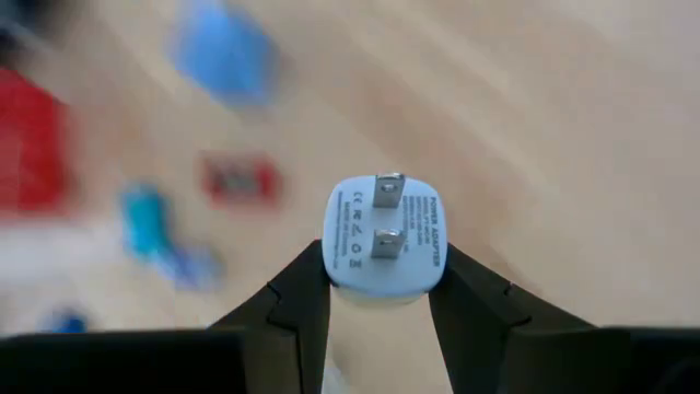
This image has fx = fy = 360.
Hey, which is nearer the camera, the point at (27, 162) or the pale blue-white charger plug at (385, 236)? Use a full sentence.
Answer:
In the depth comparison of the point at (27, 162) and the pale blue-white charger plug at (385, 236), the closer one is the pale blue-white charger plug at (385, 236).
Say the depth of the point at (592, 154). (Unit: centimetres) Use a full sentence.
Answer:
The point at (592, 154) sits 21.1 centimetres from the camera.
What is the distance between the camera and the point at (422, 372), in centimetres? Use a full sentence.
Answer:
From the lens, the point at (422, 372) is about 24.1 centimetres away.
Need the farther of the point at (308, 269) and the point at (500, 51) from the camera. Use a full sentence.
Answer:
Ranking the point at (308, 269) and the point at (500, 51) by depth, the farther comes out as the point at (500, 51).
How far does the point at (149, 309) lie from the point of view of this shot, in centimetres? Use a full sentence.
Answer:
The point at (149, 309) has a depth from the camera of 33.4 centimetres.
